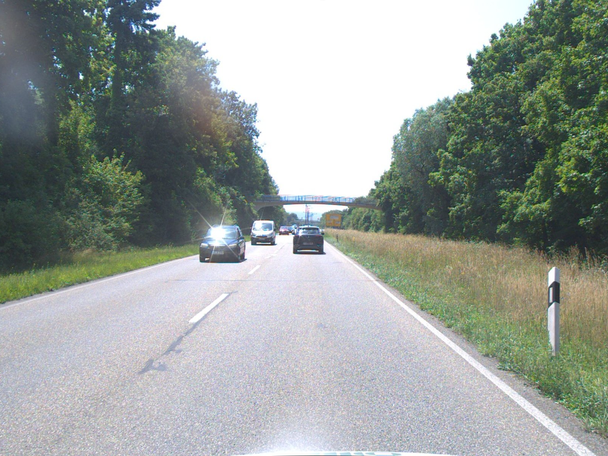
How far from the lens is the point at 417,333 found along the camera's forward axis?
29.7 feet

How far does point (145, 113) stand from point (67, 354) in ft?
123

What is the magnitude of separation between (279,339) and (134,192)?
109ft

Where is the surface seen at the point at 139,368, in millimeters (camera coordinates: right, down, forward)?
(-1740, 1422, 6561)

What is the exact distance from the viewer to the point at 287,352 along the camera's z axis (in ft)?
24.8

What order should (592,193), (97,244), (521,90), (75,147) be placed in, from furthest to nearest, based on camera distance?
(521,90) > (75,147) > (97,244) > (592,193)

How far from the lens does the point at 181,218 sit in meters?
50.6

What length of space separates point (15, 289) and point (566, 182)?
73.6 feet

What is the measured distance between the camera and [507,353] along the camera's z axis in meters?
7.13

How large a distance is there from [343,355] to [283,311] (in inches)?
152

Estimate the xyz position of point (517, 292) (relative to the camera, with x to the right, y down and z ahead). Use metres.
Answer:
(3.97, 1.14, 11.29)

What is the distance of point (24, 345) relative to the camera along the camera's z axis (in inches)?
315

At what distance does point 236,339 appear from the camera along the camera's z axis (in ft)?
27.7

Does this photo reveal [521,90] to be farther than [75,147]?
Yes

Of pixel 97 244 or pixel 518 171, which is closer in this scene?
pixel 97 244

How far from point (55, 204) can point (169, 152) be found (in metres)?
13.9

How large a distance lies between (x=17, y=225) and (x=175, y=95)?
73.8 feet

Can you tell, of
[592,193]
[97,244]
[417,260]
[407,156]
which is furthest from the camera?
[407,156]

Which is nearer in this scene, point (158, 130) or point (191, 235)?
point (158, 130)

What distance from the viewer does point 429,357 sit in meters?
7.29

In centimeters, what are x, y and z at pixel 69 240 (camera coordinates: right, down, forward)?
(-1043, 52, 2760)

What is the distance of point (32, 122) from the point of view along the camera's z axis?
31.5 metres

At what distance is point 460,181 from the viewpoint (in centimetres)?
4583
